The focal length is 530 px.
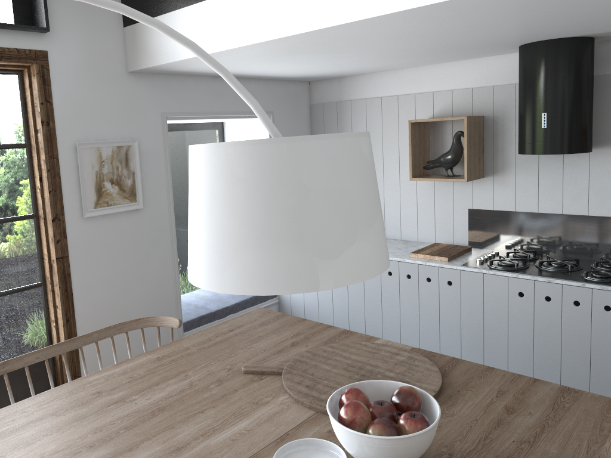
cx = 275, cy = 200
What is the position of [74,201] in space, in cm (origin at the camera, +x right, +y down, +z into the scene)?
(-125, 0, 327)

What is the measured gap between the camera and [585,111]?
3.12 metres

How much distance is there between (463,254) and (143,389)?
260 centimetres

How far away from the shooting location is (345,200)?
1003mm

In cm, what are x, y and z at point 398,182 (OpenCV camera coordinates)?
(102, -15, 436)

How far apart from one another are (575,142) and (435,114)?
1.13 m

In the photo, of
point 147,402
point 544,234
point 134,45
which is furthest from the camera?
point 544,234

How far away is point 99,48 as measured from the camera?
335 cm

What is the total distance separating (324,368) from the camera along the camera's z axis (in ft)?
6.78

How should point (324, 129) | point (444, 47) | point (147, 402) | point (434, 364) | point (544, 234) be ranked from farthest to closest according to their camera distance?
1. point (324, 129)
2. point (544, 234)
3. point (444, 47)
4. point (434, 364)
5. point (147, 402)

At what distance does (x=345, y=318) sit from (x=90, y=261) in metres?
2.01

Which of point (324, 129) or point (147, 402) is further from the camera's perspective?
point (324, 129)

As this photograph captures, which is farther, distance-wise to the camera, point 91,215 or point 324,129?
point 324,129

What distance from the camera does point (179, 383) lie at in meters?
2.05

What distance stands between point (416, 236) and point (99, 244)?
2.47 m

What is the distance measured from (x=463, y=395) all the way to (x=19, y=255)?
2.61 meters

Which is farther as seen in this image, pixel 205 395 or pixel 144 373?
pixel 144 373

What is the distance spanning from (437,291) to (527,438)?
208 centimetres

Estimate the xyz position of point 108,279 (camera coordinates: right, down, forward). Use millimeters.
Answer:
(-1097, 522, 3472)

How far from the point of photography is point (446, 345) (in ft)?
11.9

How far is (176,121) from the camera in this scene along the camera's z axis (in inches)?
163

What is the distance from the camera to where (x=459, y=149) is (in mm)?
3805

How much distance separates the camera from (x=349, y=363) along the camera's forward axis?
2.10 metres
